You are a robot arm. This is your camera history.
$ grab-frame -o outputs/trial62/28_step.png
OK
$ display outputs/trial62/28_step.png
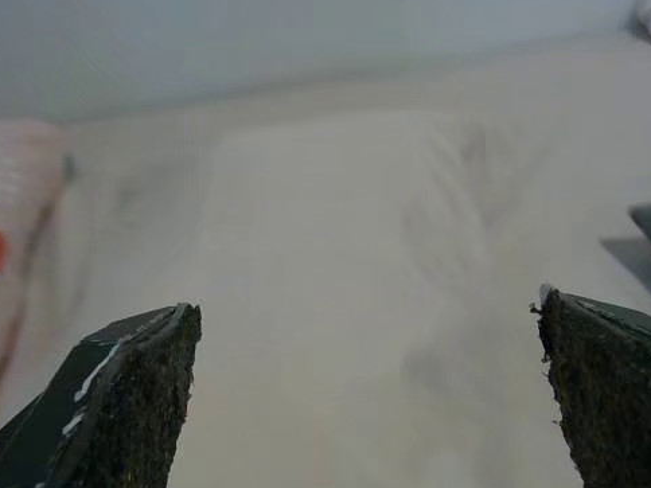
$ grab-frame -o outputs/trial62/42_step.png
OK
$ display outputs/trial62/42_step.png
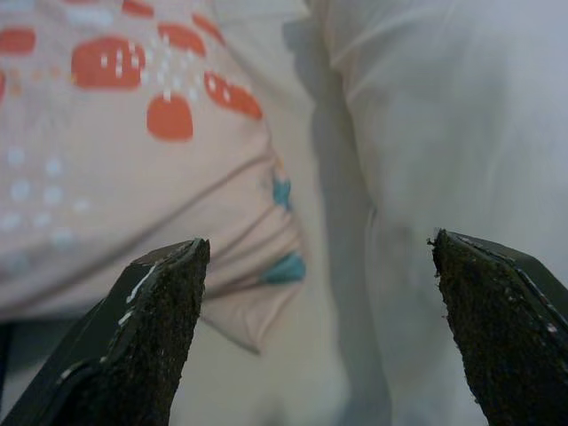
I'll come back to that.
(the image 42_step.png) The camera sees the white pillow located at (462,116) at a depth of 0.197 m.
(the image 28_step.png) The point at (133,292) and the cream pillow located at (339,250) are 0.136 m apart.
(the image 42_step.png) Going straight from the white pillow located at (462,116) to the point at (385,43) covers 0.111 m.
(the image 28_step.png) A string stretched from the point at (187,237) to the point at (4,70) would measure 0.697 m.
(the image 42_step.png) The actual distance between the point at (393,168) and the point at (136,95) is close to 0.235 m.
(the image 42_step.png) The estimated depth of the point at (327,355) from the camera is 0.285 m.
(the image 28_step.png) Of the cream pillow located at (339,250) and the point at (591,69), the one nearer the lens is the cream pillow located at (339,250).
